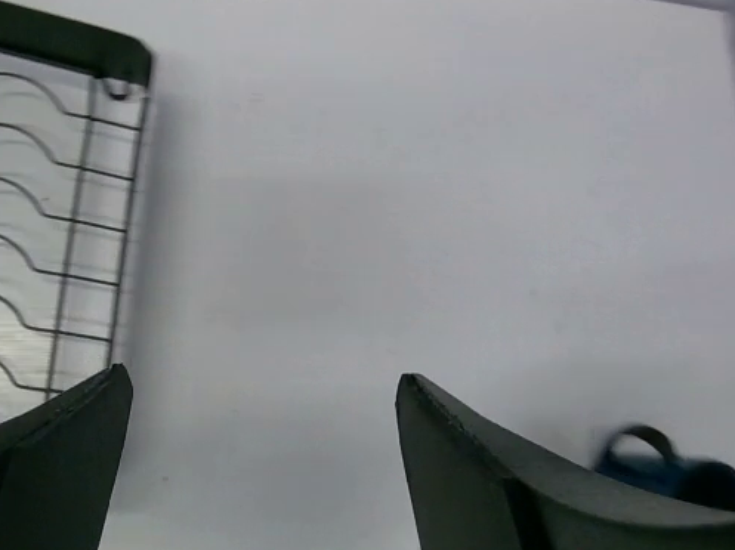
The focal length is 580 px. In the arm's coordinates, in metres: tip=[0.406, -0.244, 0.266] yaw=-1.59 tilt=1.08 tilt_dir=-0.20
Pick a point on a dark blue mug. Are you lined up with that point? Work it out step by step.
Dark blue mug: at (703, 481)
Going straight down, the gripper lands at: (157, 399)
Error right in the image ≈ 0.390 m
Error up in the image ≈ -0.054 m
Image right, in the arm's axes = (cos(yaw), sin(yaw)) = (cos(-1.59), sin(-1.59)) = (-0.019, -1.000)
Image up, in the arm's axes = (-sin(yaw), cos(yaw)) = (1.000, -0.019)
Move = error right × image right + error up × image up = 0.390 × (-0.019, -1.000) + (-0.054) × (1.000, -0.019) = (-0.061, -0.389) m
Goal = tip + move = (0.406, -0.244) + (-0.061, -0.389) = (0.345, -0.633) m
Distance to move = √((-0.061)² + (-0.389)²) = 0.394 m
Lined up (within 0.02 m)? 0.394 ≥ 0.02, so no
